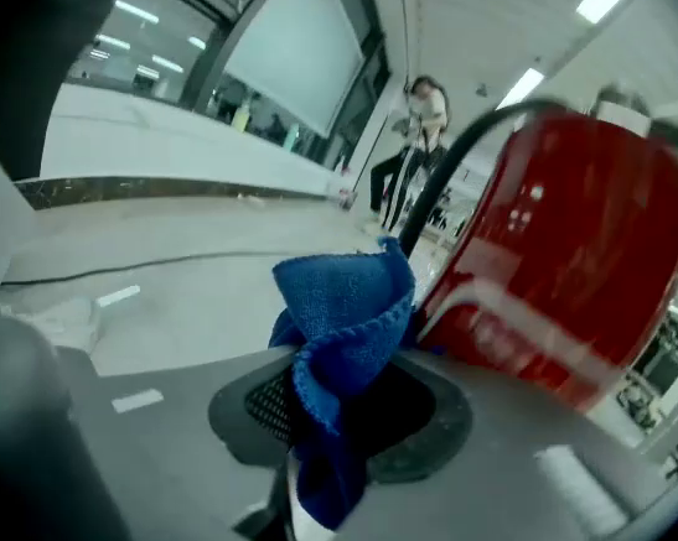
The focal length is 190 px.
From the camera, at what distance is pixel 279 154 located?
1.098 m

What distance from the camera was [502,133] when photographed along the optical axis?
2244 millimetres

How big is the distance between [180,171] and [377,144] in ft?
9.236

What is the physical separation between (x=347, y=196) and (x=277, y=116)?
3.690 ft

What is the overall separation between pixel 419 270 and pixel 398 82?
321.3 centimetres

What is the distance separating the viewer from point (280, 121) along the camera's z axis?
4.254 feet

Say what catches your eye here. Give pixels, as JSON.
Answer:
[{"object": "extinguisher", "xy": [572, 272]}]

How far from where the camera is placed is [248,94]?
0.895 metres

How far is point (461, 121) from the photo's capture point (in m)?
2.776

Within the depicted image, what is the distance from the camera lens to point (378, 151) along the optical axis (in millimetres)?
2556

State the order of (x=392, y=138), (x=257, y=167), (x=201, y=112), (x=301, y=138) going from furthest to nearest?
(x=392, y=138)
(x=301, y=138)
(x=257, y=167)
(x=201, y=112)

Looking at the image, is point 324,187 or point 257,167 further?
point 324,187

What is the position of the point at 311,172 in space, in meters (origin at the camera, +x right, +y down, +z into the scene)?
(-0.258, -0.897, 1.571)

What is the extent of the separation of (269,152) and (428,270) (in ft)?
4.503

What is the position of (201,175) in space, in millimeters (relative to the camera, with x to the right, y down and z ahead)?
(-654, -432, 699)

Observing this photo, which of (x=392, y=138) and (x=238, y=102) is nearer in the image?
(x=238, y=102)

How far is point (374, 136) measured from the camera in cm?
248.9

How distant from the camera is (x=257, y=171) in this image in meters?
1.007
